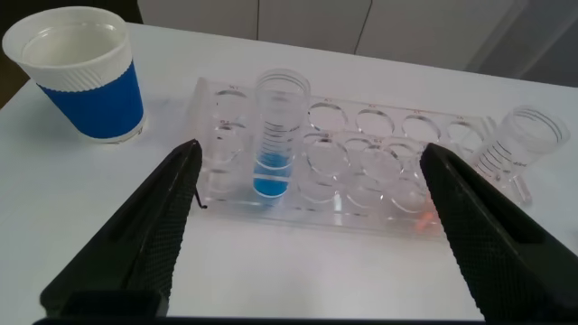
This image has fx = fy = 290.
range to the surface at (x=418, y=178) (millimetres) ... 216
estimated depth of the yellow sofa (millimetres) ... no yellow sofa in this image
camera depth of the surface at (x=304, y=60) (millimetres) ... 366
